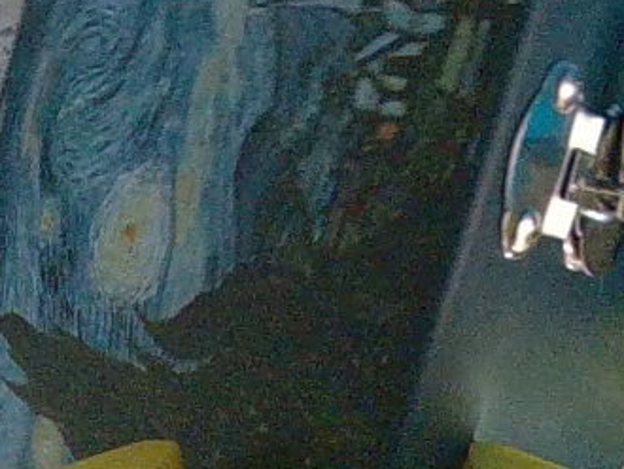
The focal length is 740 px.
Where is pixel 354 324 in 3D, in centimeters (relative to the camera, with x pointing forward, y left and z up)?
(8.4, -0.5, -1.0)

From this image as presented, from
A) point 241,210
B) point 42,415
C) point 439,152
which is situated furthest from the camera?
point 42,415

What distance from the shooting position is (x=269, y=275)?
3.73 inches

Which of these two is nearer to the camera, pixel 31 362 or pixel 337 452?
pixel 337 452

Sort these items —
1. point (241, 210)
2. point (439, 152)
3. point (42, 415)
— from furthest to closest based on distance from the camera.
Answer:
point (42, 415)
point (241, 210)
point (439, 152)

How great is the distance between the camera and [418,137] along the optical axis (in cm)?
8.0

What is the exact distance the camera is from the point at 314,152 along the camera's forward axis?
91mm

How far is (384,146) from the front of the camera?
8.3cm

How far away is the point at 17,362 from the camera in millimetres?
143

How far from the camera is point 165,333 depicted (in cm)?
11.0

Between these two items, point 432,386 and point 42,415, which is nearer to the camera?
point 432,386

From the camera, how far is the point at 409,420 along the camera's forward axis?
0.079 meters

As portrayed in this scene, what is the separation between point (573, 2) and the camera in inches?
3.04

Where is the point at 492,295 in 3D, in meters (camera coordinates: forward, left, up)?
(0.082, -0.020, -0.007)

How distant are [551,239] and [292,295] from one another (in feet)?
0.104

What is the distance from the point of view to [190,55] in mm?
112

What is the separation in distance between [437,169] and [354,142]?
1.2 cm

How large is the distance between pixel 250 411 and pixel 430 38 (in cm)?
5.1

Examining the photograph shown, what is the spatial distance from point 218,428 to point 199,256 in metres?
0.024

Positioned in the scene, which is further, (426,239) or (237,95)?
(237,95)

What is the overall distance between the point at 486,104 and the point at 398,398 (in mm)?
32

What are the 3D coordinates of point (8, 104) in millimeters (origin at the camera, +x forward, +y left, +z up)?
(158, 66, 28)

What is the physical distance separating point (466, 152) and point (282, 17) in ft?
0.117
